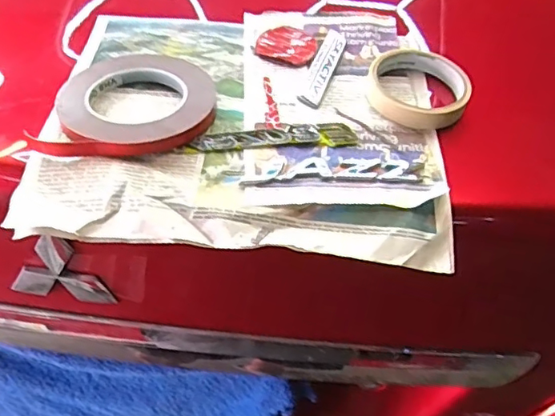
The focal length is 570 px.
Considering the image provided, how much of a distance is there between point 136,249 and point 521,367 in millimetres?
452

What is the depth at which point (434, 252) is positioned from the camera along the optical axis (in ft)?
1.323

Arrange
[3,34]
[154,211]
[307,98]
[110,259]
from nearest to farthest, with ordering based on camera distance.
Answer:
[154,211]
[307,98]
[3,34]
[110,259]

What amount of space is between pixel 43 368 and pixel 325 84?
424mm

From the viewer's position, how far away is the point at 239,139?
0.453 metres

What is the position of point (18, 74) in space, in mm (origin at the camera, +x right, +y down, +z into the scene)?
(-282, -146, 617)

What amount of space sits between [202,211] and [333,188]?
0.324 feet

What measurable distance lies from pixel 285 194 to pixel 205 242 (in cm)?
6.9

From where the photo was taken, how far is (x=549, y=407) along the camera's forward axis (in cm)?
60.2

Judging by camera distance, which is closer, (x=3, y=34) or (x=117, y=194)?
(x=117, y=194)

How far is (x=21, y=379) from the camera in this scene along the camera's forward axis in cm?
62.2

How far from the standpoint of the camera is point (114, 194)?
1.331 ft

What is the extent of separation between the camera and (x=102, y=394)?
62.4 centimetres

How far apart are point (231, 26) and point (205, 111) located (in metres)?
0.142

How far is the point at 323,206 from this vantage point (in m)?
0.416

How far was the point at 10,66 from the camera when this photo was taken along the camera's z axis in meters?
0.611

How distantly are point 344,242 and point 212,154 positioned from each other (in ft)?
0.415

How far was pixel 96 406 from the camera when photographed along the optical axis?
2.076 ft

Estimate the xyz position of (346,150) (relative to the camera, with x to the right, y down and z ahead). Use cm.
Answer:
(5.5, -4.6, 45.3)

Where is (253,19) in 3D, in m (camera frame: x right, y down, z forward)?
(-0.024, -0.190, 0.572)

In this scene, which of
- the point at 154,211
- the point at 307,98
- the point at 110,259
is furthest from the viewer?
the point at 110,259

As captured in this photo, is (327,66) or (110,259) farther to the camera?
(110,259)

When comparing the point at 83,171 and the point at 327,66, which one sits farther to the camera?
the point at 327,66
